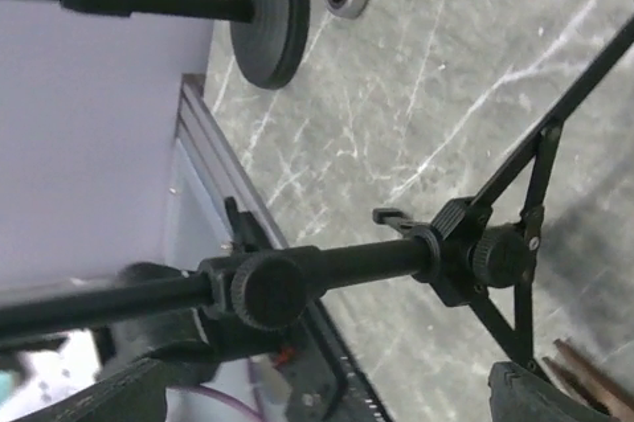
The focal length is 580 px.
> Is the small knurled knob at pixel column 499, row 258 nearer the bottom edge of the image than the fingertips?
no
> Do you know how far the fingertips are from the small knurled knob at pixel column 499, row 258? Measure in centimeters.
9.2 cm
